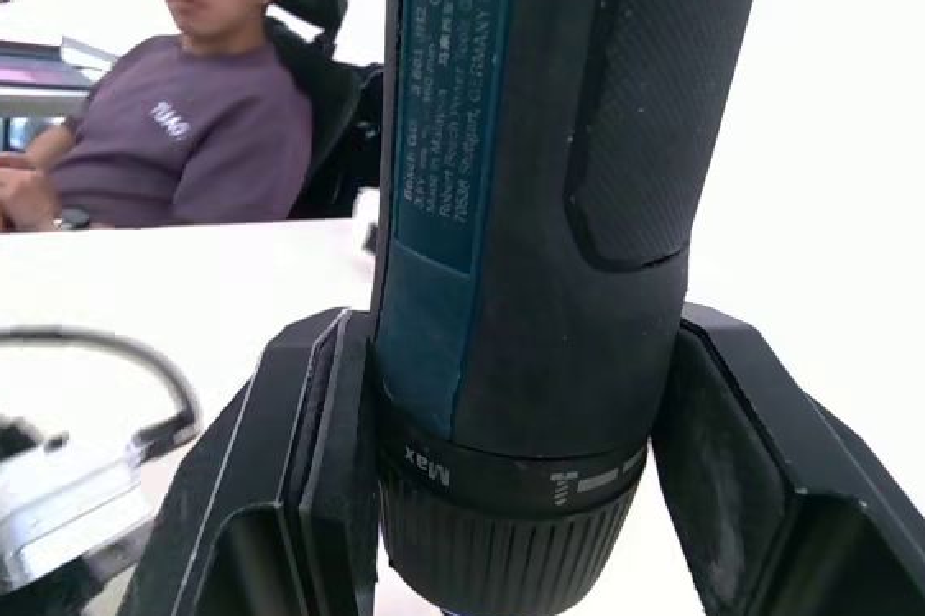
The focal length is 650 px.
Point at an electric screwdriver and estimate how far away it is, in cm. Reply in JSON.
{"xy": [564, 50], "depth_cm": 5.6}
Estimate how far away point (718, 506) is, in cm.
6.8
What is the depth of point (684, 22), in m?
0.056
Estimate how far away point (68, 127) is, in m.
0.996
